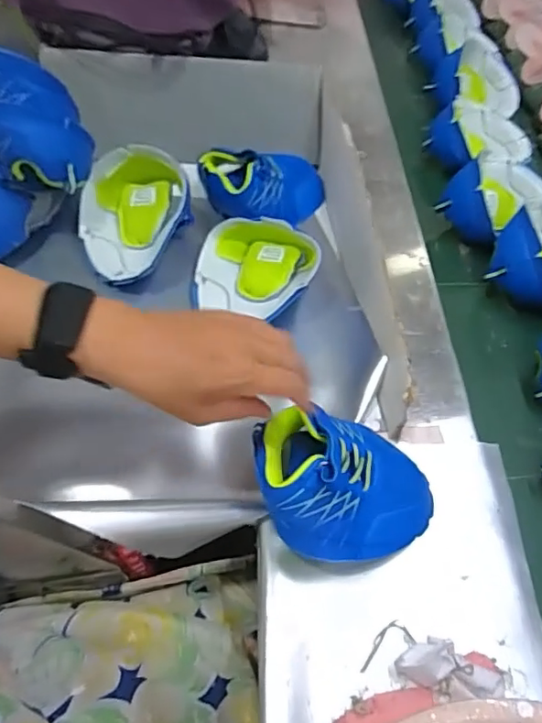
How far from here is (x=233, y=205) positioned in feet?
2.61

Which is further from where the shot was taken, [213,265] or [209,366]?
[213,265]

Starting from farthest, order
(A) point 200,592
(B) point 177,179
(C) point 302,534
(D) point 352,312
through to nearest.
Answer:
(B) point 177,179, (D) point 352,312, (A) point 200,592, (C) point 302,534

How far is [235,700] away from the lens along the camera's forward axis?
19.72 inches

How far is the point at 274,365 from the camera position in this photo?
0.41m

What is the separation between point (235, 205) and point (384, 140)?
37.3cm

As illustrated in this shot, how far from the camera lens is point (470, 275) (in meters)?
0.78

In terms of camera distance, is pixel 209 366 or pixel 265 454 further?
pixel 265 454

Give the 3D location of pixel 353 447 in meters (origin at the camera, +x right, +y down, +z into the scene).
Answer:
(0.080, 0.083, 0.501)

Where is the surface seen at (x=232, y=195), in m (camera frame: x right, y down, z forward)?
(-0.042, -0.212, 0.786)

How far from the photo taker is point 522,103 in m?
1.09

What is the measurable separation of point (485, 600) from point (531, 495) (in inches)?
5.97

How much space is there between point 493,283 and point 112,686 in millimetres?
647

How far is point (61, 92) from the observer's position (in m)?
0.72

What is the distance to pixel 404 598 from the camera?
0.47 meters

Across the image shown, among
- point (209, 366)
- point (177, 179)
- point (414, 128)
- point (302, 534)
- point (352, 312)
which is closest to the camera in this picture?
point (209, 366)

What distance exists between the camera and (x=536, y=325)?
2.277 feet

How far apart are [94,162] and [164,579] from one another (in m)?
0.51

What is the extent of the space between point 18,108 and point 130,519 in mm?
476

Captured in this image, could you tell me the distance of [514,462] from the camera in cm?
58.3

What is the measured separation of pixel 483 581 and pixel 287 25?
122.3cm

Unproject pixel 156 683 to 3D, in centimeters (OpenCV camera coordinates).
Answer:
(-9.5, 27.6, 46.2)

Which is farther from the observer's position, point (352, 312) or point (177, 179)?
point (177, 179)
